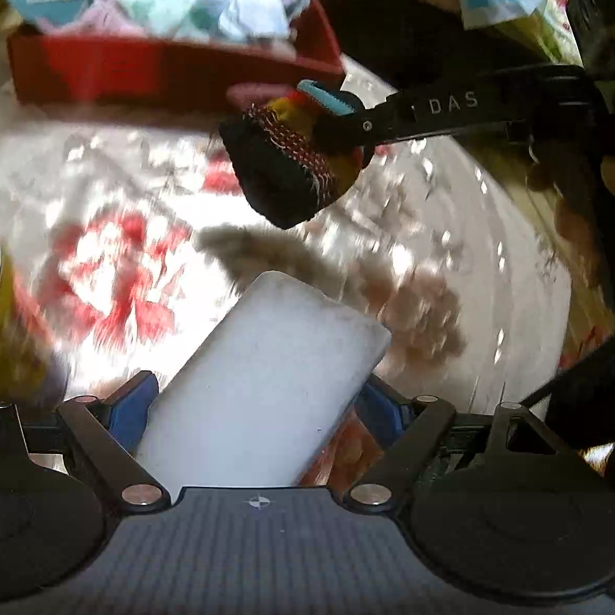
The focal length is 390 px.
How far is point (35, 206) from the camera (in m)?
0.228
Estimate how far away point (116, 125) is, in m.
0.279
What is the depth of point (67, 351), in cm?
19.6
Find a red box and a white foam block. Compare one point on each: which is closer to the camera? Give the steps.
Red box: at (168, 74), depth ~ 26.9 cm
White foam block: at (260, 397), depth ~ 12.1 cm
Depths: 12.1 < 26.9
Answer: white foam block
